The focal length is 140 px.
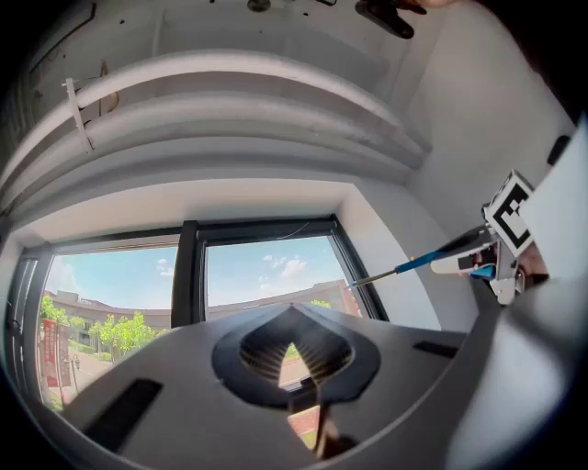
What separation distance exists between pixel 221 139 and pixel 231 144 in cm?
5.6

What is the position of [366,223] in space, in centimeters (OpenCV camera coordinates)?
(42.0, -5.7, 70.3)

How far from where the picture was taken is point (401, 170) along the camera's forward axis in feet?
3.486

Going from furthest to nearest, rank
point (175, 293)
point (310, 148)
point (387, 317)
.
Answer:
point (310, 148) > point (387, 317) > point (175, 293)

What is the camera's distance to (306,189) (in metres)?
0.720

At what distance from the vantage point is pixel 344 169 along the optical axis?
0.853 meters

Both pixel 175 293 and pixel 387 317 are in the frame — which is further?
pixel 387 317

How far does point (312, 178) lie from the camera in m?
0.679

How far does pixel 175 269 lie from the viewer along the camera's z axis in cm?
49.6

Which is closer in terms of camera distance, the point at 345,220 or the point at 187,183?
the point at 187,183

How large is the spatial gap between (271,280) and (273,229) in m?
0.273

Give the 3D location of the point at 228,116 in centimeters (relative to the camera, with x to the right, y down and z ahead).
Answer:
(-28.3, -54.4, 49.0)

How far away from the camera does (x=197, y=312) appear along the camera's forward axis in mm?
449

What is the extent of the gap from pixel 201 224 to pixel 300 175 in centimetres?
59.9

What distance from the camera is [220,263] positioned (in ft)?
2.181

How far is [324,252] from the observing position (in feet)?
2.880

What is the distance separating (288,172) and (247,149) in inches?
9.81

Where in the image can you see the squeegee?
[418, 265]
